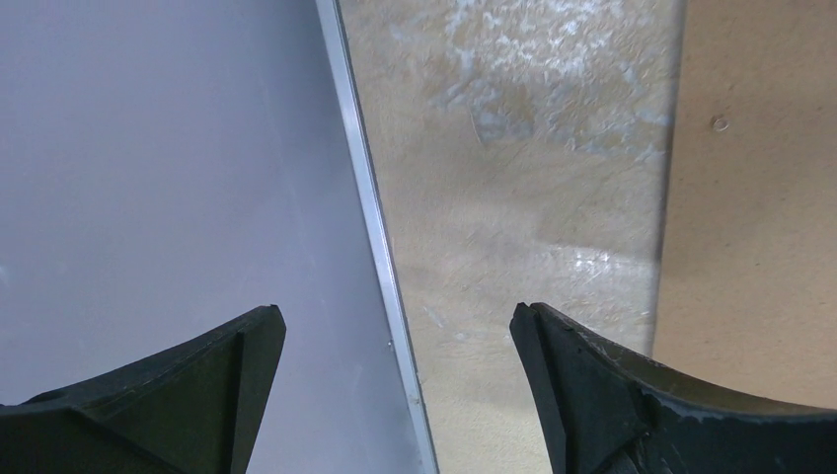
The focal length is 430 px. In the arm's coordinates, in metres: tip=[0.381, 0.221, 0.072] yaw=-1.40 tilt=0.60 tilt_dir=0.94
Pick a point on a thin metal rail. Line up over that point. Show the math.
Thin metal rail: at (380, 227)
Going straight down, the gripper lands at: (457, 253)
Error right in the image ~ -0.041 m
Error up in the image ~ 0.005 m
Image right, in the arm's axes = (cos(yaw), sin(yaw)) = (cos(-1.40), sin(-1.40)) = (0.170, -0.985)
Image up, in the arm's axes = (-sin(yaw), cos(yaw)) = (0.985, 0.170)
Move = error right * image right + error up * image up = -0.041 * (0.170, -0.985) + 0.005 * (0.985, 0.170) = (-0.002, 0.041) m
Goal = tip + move = (0.381, 0.221) + (-0.002, 0.041) = (0.379, 0.262) m
Distance to move = sqrt((-0.002)**2 + 0.041**2) = 0.041 m
Lined up before the move (within 0.02 m)? 0.041 >= 0.02, so no
